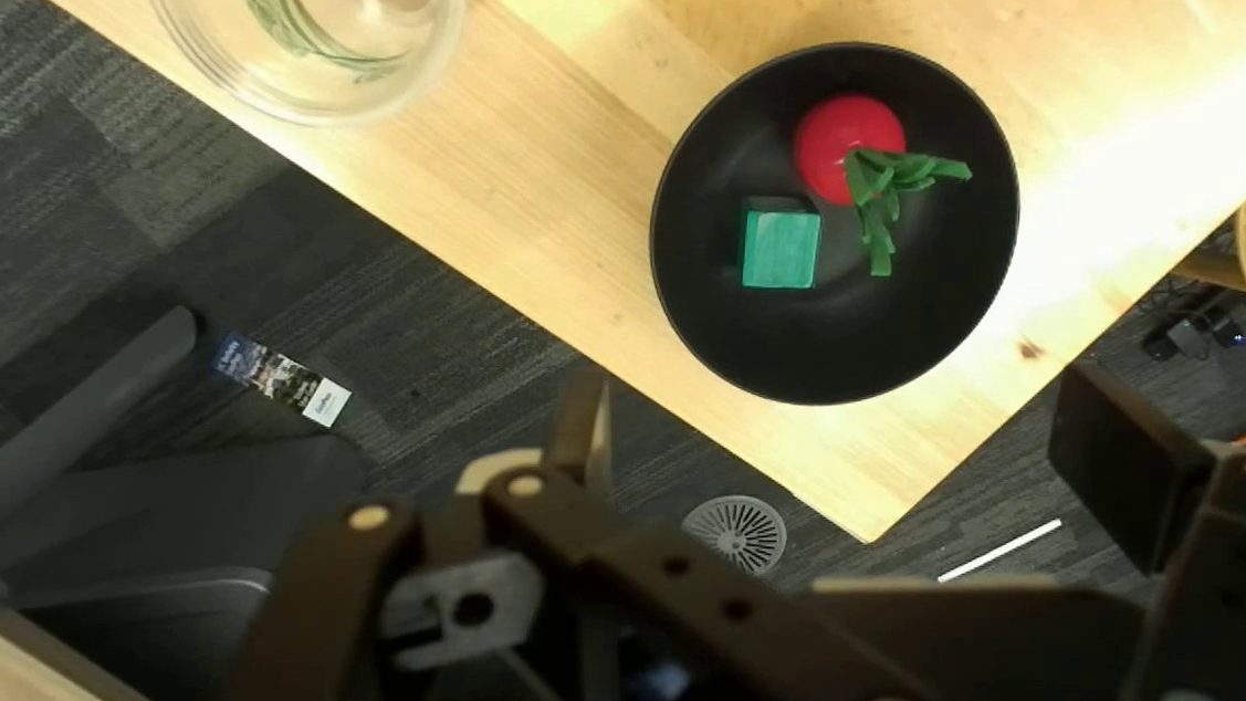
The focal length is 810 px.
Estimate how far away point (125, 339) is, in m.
1.26
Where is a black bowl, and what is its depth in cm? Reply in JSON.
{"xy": [827, 343], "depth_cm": 43.2}
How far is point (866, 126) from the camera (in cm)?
36.4
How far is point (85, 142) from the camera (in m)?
1.14
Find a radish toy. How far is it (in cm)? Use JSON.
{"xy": [857, 166], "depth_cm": 34.1}
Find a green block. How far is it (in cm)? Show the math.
Pixel: (783, 232)
Edge pixels: (776, 287), (784, 212)
Apparent span = sqrt((784 - 776)**2 + (287 - 212)**2) = 75 px
Physical span ~ 3.8 cm
Depth = focal length * physical span / apparent span = 810 * 3.8 / 75 = 41.0 cm
